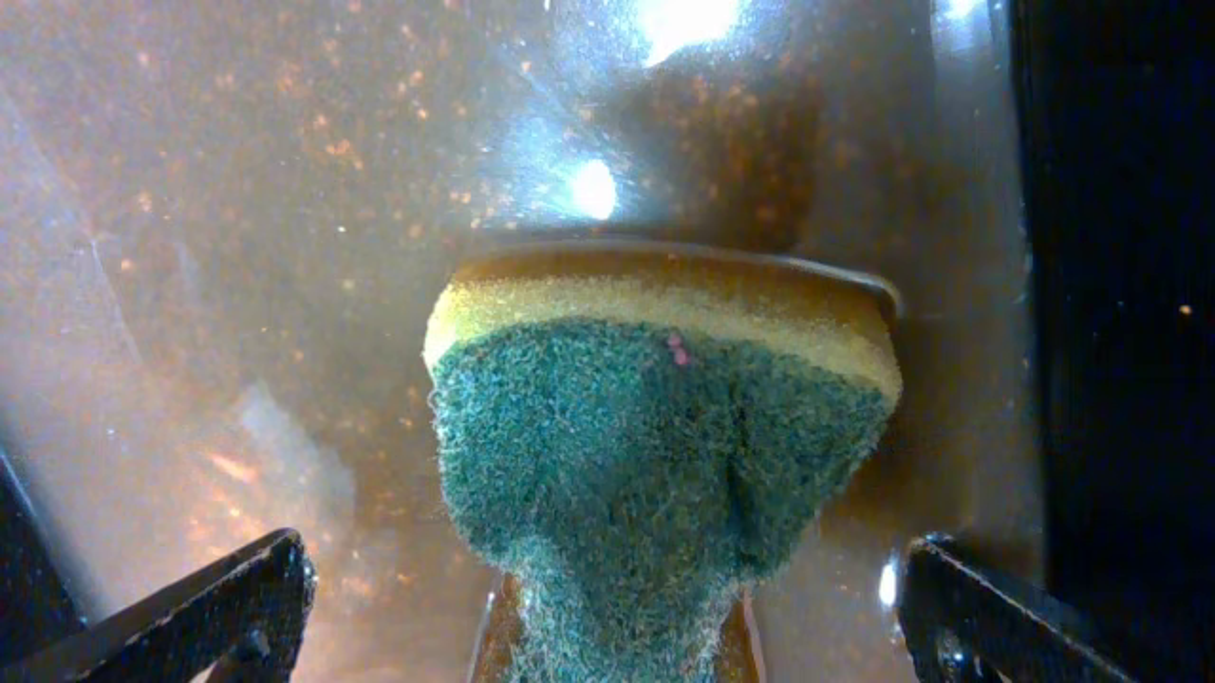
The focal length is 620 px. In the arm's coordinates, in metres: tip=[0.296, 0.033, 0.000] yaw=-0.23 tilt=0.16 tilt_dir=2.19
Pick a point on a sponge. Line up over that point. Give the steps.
Sponge: pixel (663, 437)
Where the gripper would land: (600, 565)
Offset right in the image: about 0.009 m
Offset up in the image: about 0.028 m
Image right, in the arm's axes = (cos(yaw), sin(yaw)) = (cos(-0.23), sin(-0.23)) = (0.974, -0.228)
Image up, in the arm's axes = (-sin(yaw), cos(yaw)) = (0.228, 0.974)
Move = offset right * image right + offset up * image up = 0.009 * (0.974, -0.228) + 0.028 * (0.228, 0.974) = (0.015, 0.025) m
Goal = tip + move = (0.296, 0.033) + (0.015, 0.025) = (0.311, 0.058) m
Length of the move = sqrt(0.015^2 + 0.025^2) = 0.029 m
Lined up before moving (within 0.02 m)? 0.029 >= 0.02, so no
